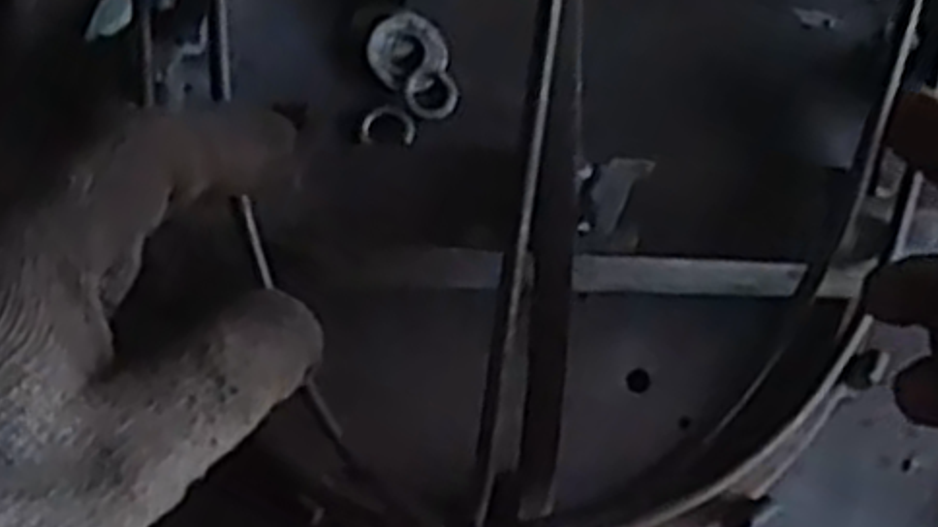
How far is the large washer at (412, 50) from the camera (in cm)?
47.3
